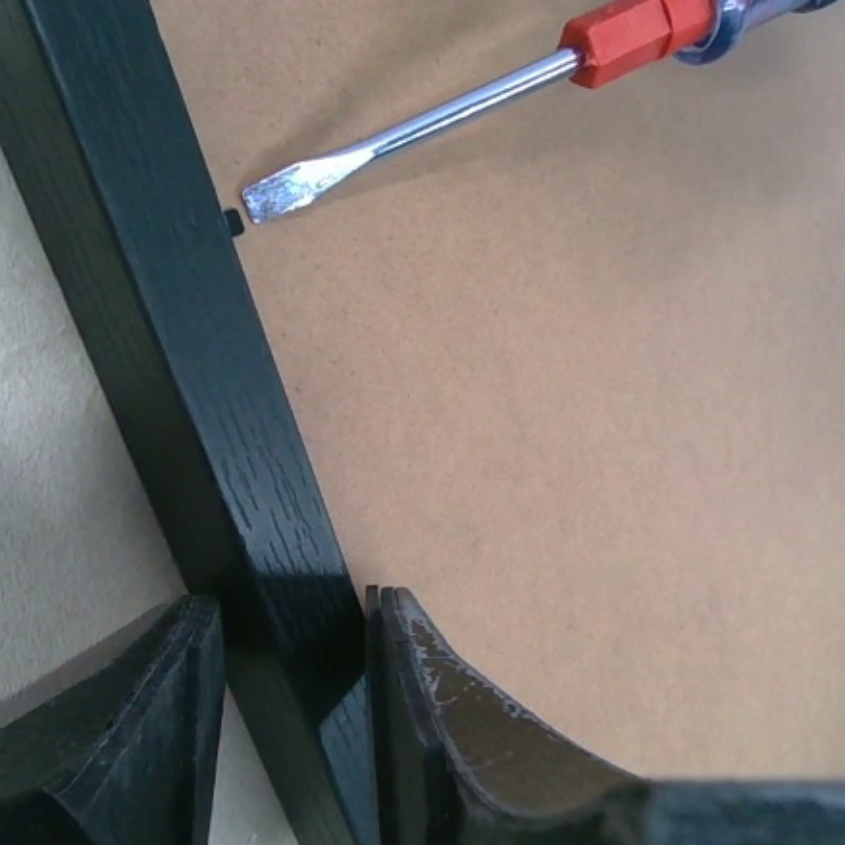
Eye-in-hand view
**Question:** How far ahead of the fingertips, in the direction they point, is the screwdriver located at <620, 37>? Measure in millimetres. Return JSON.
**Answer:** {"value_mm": 63}

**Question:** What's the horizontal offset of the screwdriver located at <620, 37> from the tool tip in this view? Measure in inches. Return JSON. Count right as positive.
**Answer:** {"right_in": 2.1}

